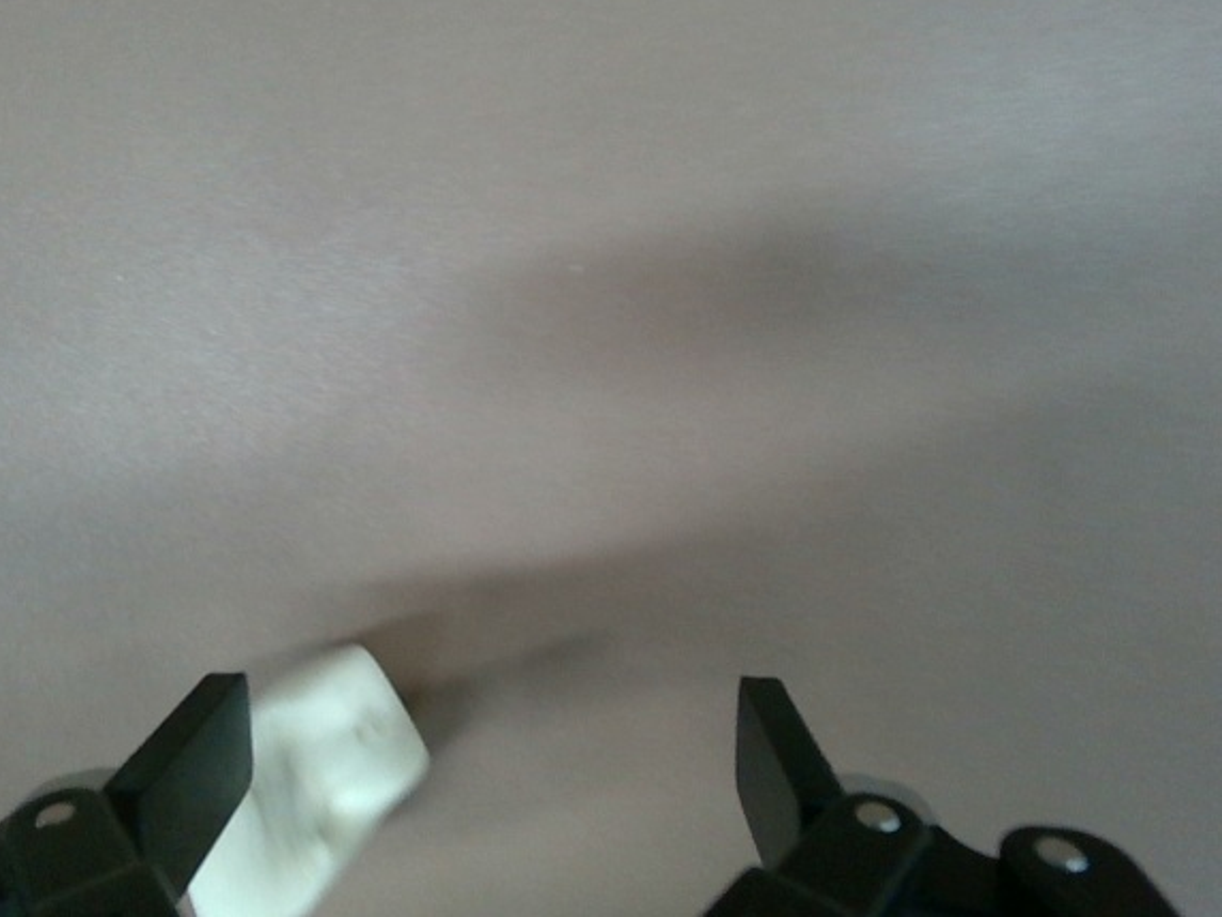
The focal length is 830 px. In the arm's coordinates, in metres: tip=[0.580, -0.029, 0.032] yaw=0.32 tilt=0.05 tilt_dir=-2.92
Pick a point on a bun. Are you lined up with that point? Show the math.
Bun: at (315, 787)
Spot straight below the gripper: (509, 661)
Gap right in the image: about -0.039 m
Gap up in the image: about -0.016 m
Image right, in the arm's axes = (cos(yaw), sin(yaw)) = (cos(0.32), sin(0.32)) = (0.949, 0.315)
Image up, in the arm's axes = (-sin(yaw), cos(yaw)) = (-0.315, 0.949)
Move = gap right * image right + gap up * image up = -0.039 * (0.949, 0.315) + (-0.016) * (-0.315, 0.949) = (-0.032, -0.027) m
New position = tip + move = (0.580, -0.029) + (-0.032, -0.027) = (0.548, -0.056) m
Length of the move = sqrt((-0.032)^2 + (-0.027)^2) = 0.042 m
Lined up (within 0.02 m)? 0.042 >= 0.02, so no
